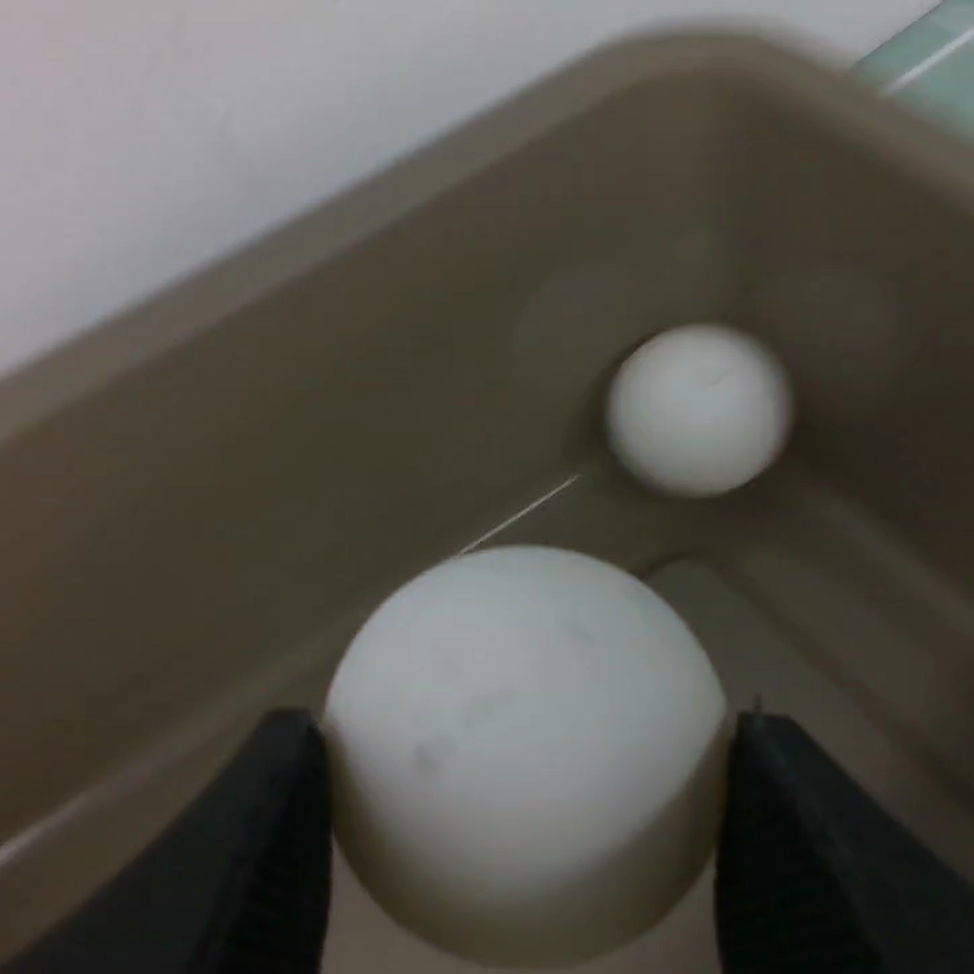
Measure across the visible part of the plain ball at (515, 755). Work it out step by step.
True span ≈ 3.6 cm
Endpoints: (330, 747), (721, 765)
Span in pixels = √((721 − 330)² + (765 − 747)²) = 391 px
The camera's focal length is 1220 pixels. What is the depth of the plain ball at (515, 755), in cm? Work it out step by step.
Depth = focal length × true span ÷ span in pixels = 1220 × 3.6 ÷ 391 = 11.2 cm
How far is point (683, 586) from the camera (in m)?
0.290
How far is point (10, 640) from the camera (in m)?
0.257
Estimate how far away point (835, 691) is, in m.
0.267
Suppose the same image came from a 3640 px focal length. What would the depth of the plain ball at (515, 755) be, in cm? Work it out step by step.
Depth = focal length × true span ÷ span in pixels = 3640 × 3.6 ÷ 391 = 33.5 cm
